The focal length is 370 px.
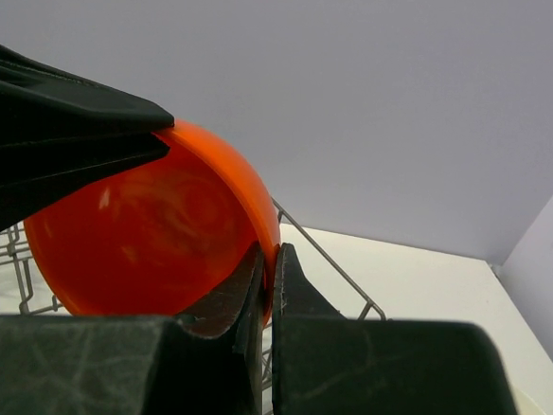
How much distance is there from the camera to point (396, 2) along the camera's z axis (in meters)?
0.486

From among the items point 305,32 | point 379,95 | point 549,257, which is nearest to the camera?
point 305,32

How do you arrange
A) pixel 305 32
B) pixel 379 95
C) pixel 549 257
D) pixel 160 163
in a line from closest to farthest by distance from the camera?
1. pixel 160 163
2. pixel 305 32
3. pixel 379 95
4. pixel 549 257

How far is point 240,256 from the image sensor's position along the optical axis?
17.7cm

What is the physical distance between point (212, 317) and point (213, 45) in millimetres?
514

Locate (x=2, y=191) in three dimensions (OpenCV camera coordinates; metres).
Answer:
(-0.067, -0.004, 0.092)

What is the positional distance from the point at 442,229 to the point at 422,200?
0.270 feet

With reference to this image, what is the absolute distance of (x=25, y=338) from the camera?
0.109 ft

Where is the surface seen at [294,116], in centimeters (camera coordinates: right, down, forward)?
(2.9, -14.1, 57.3)

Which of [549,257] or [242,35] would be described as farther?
[549,257]

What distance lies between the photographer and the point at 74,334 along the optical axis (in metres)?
0.033

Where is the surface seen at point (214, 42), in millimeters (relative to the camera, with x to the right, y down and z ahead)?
(-86, -230, 516)

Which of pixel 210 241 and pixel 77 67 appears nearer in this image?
pixel 210 241

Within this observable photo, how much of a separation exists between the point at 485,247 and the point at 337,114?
0.408m

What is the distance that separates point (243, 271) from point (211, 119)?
50.2 centimetres

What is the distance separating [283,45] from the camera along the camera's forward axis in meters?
0.518

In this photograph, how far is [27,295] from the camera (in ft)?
1.422

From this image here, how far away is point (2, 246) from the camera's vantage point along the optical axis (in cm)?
46.2

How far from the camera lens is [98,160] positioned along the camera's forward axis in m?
0.109

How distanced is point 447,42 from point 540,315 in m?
0.481

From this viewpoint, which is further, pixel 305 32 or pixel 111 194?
pixel 305 32

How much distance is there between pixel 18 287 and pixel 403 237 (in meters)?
0.603

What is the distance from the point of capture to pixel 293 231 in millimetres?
662
